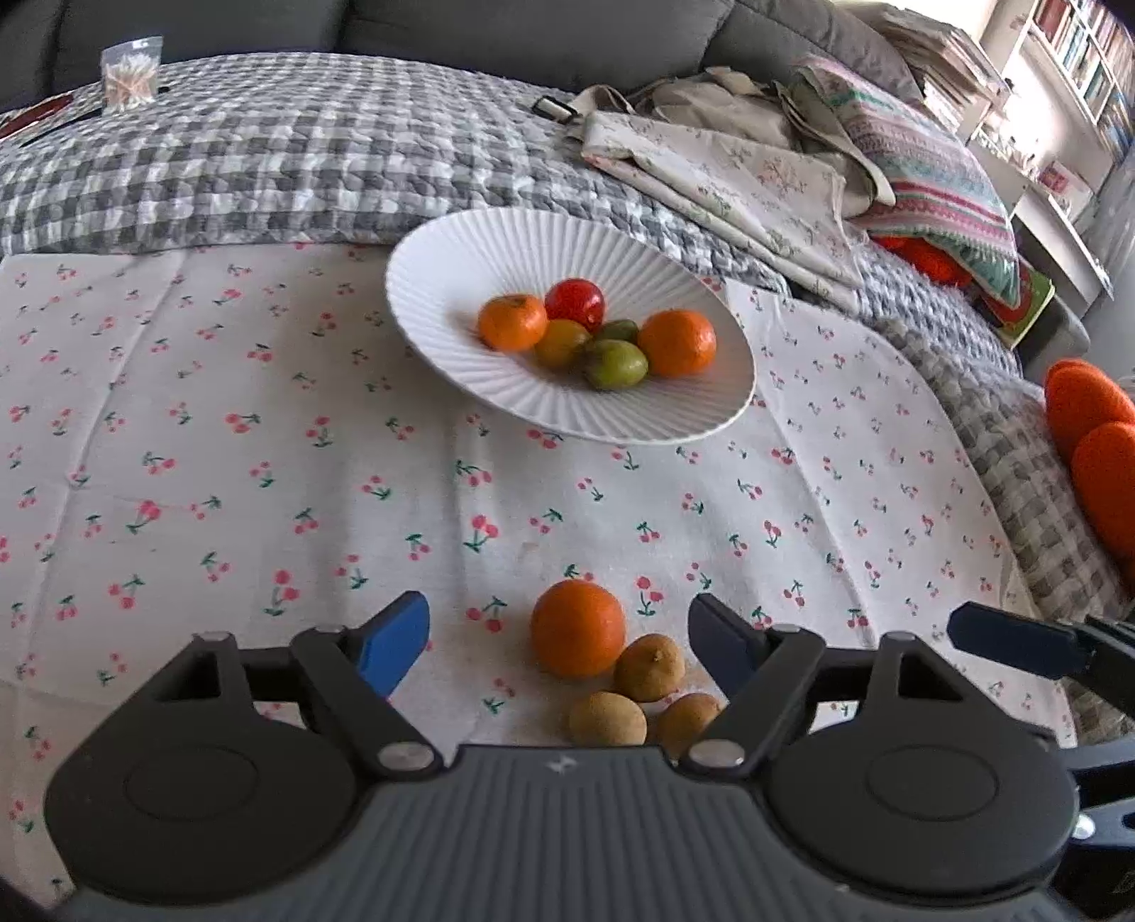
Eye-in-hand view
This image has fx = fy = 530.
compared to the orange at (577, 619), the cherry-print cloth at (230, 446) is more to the left in this shot.
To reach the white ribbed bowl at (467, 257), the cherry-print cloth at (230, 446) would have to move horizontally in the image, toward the right.
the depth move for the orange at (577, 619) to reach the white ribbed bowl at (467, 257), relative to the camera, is farther
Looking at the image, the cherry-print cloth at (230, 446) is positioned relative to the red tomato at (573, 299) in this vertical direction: down.
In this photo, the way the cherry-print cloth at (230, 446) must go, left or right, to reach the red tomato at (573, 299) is right.
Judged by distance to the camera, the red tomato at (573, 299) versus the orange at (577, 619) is farther.
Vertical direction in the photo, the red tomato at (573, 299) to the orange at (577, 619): down.
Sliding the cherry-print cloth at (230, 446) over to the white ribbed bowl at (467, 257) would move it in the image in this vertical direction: up.
